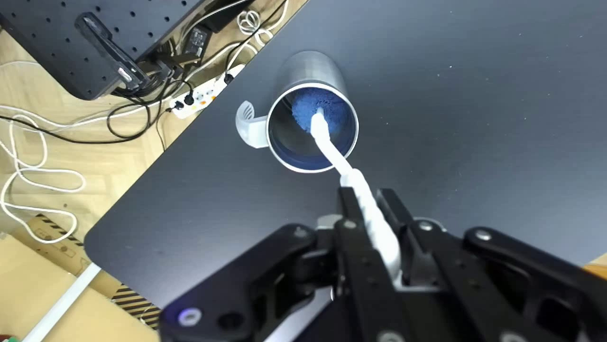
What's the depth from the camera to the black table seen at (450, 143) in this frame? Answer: around 56.4 cm
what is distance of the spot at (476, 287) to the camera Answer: around 8.7 cm
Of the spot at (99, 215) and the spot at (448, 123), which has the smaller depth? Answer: the spot at (448, 123)
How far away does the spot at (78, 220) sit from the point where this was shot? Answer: around 151.5 cm
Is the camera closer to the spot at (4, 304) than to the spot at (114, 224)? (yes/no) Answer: no
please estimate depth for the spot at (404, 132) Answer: around 55.7 cm
